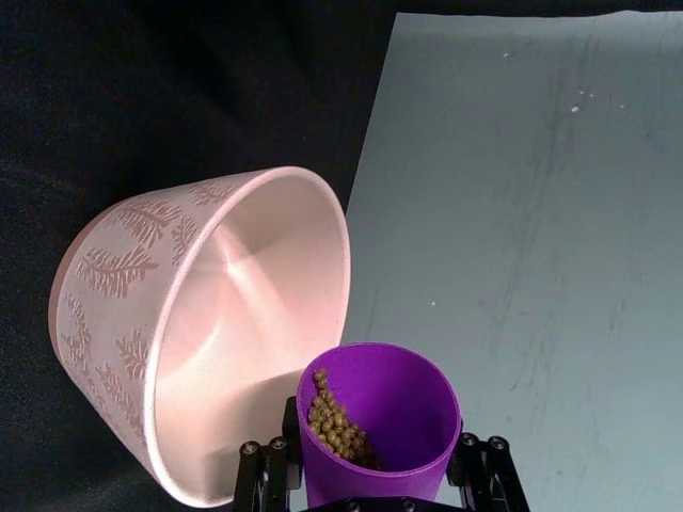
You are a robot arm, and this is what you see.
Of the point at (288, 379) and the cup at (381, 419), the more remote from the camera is the point at (288, 379).
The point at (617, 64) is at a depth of 60 cm.
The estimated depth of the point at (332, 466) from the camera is 12 cm.
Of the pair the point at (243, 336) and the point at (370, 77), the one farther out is the point at (370, 77).
